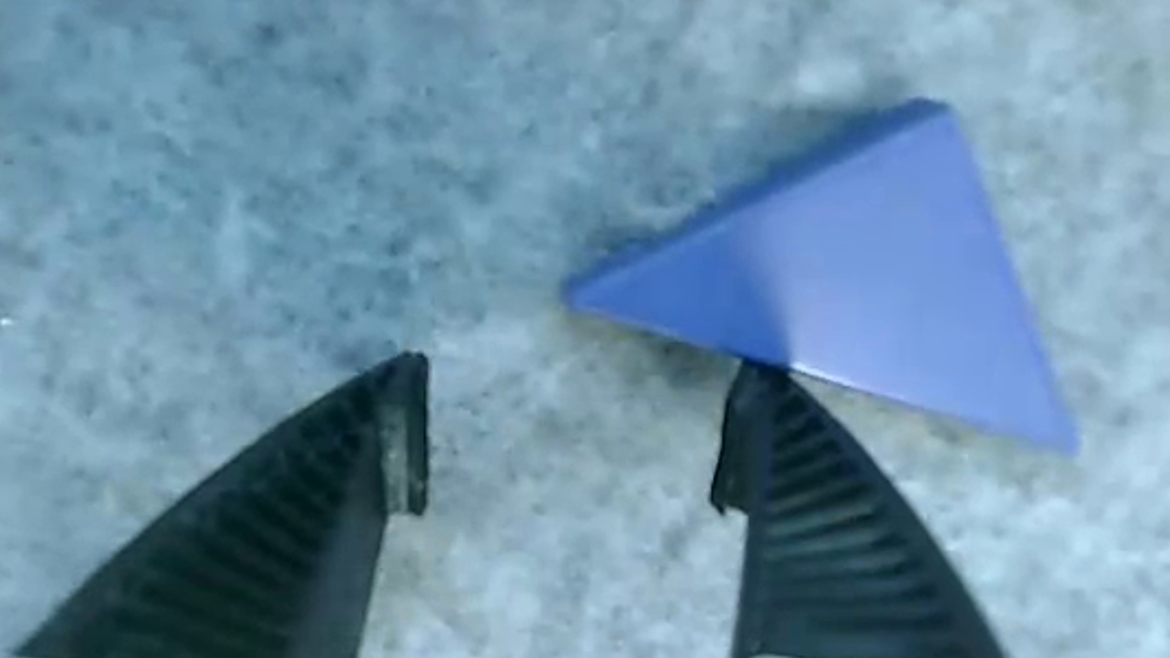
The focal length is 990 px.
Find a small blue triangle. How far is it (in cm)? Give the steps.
Position in the image: (855, 270)
Opposite edges: (818, 376), (896, 108)
Size in the image = √((896 − 818)² + (376 − 108)²) = 279 px
True size ≈ 3.3 cm
Distance from the camera = focal length × true size / size in the image = 990 × 3.3 / 279 = 11.7 cm
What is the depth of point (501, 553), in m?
0.13
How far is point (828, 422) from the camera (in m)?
0.11
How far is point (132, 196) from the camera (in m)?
0.12
